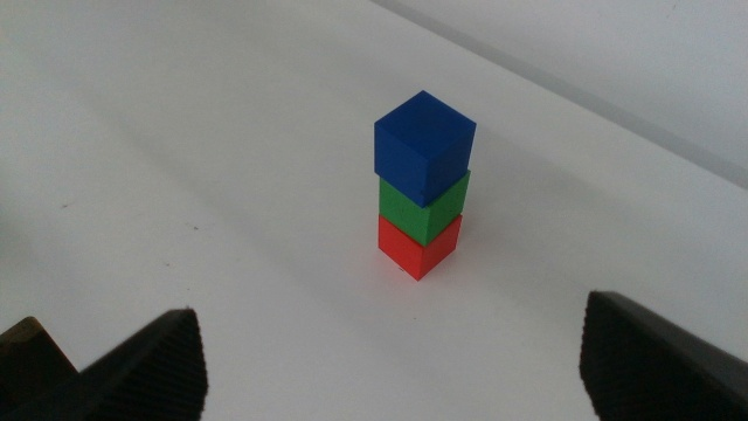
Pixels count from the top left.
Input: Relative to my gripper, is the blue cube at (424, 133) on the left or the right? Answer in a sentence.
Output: The blue cube at (424, 133) is positioned to the gripper's right.
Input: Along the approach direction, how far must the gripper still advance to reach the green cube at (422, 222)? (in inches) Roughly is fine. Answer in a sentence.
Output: Counting only the direction the gripper points, the green cube at (422, 222) is ahead of the jaw tips by 10 in.
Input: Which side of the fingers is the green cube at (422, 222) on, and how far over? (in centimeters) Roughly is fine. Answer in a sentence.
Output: The side-to-side move that centers the gripper on the green cube at (422, 222) is 3 cm to the right.
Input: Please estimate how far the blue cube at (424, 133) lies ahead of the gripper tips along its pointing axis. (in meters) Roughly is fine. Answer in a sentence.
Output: Moving straight along its axis, the tool tip reaches the level of the blue cube at (424, 133) after 0.25 m.
